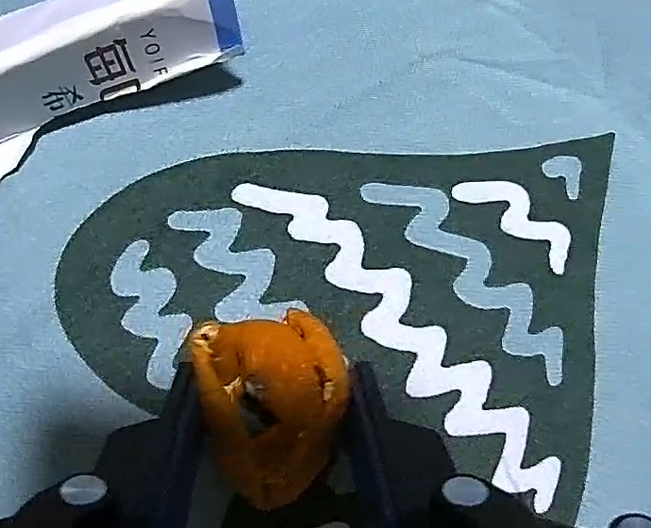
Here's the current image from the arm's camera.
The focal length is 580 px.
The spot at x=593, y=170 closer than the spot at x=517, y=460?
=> no
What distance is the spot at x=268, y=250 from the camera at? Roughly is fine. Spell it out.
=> fourteen centimetres
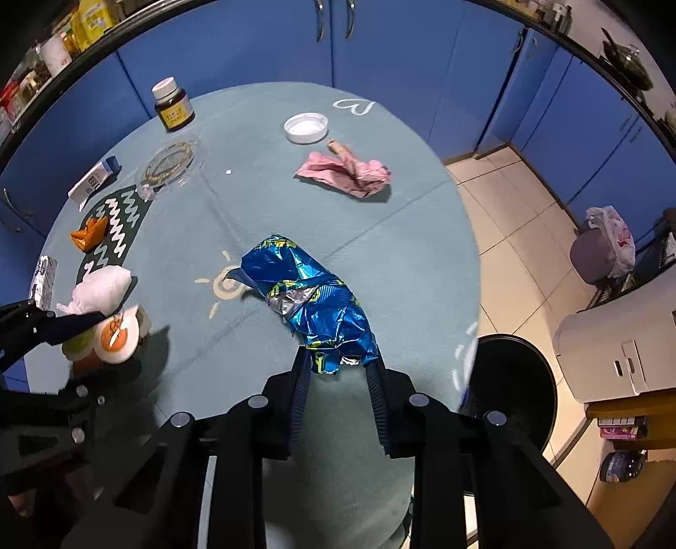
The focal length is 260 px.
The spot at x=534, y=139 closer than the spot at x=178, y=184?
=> no
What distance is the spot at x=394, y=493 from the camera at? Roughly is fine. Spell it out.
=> eleven centimetres
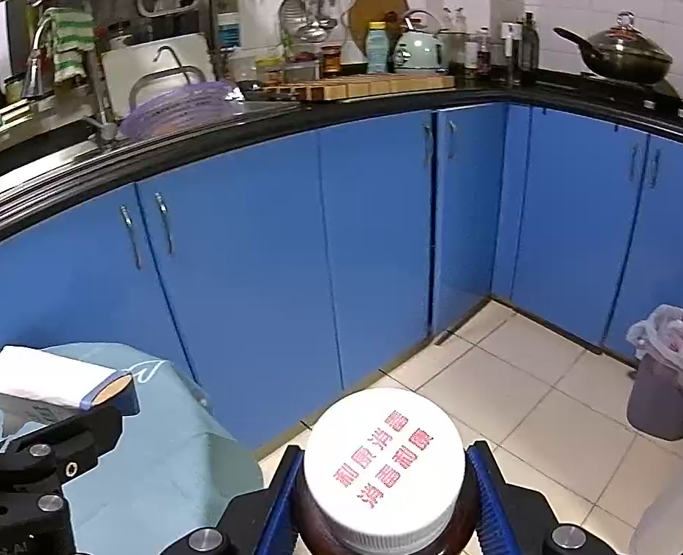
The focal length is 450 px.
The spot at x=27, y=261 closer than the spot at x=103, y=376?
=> no
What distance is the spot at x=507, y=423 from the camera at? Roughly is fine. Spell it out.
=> one hundred eleven centimetres
